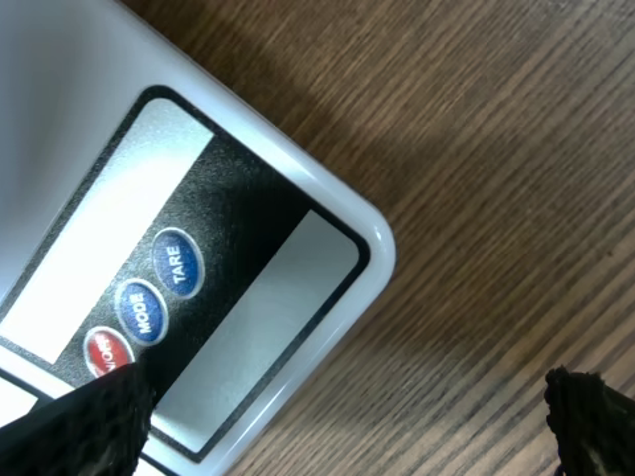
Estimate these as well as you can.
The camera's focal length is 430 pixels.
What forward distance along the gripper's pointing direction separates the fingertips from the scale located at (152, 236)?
0.3 inches.

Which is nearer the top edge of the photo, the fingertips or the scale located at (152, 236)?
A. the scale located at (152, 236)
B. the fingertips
A. the scale located at (152, 236)

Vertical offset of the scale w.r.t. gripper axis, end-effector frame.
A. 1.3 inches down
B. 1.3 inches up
B. 1.3 inches up

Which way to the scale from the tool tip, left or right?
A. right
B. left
B. left

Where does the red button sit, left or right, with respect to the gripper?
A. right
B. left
B. left

